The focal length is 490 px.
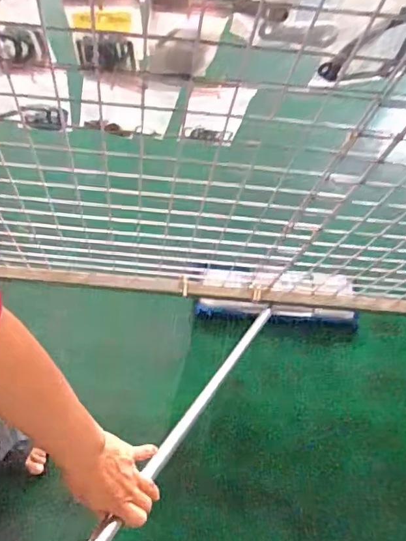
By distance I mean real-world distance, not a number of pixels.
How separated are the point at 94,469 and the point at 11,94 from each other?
17.01 inches

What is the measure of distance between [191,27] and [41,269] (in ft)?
2.283

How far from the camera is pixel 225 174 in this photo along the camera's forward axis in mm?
719

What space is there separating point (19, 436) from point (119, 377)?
0.272 meters

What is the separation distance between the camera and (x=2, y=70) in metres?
0.541

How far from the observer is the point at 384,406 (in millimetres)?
1298

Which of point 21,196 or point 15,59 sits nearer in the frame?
point 15,59

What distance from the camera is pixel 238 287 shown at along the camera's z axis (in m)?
1.105

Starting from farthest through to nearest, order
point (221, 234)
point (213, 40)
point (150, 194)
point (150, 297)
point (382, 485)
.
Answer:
point (382, 485) > point (150, 297) > point (221, 234) > point (150, 194) > point (213, 40)

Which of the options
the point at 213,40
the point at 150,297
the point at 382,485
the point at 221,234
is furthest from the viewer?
the point at 382,485

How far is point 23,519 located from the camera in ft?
3.408

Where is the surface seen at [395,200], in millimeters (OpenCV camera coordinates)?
(265, -92, 751)

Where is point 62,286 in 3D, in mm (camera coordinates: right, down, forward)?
(-325, 39, 1098)

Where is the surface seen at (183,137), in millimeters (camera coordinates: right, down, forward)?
(-28, -164, 647)

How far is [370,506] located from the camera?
1.230 meters

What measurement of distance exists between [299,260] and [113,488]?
631 millimetres

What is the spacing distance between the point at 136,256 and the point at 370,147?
51.0 centimetres

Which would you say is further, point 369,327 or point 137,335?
point 369,327

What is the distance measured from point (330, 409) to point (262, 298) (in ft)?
1.370

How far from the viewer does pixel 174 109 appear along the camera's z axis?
597 millimetres

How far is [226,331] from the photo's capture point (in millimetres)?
1207

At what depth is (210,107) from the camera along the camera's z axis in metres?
0.592

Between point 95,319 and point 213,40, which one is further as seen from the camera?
point 95,319
